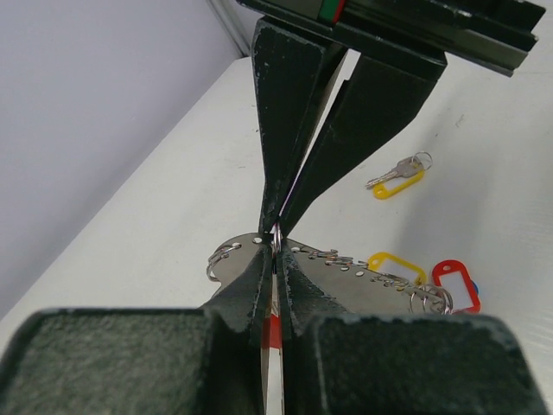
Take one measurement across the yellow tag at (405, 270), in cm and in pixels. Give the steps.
True span: about 4.5 cm
Edge pixels: (370, 258), (426, 277)
Apparent span = sqrt((426 - 370)^2 + (277 - 258)^2) = 59 px
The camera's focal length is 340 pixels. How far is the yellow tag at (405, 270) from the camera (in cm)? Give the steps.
Depth = focal length * true span / apparent span = 340 * 4.5 / 59 = 25.9 cm
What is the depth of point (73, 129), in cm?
58.9
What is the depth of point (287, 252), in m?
0.131
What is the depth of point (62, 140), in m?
0.581
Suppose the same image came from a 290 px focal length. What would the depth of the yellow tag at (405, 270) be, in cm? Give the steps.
Depth = focal length * true span / apparent span = 290 * 4.5 / 59 = 22.1 cm
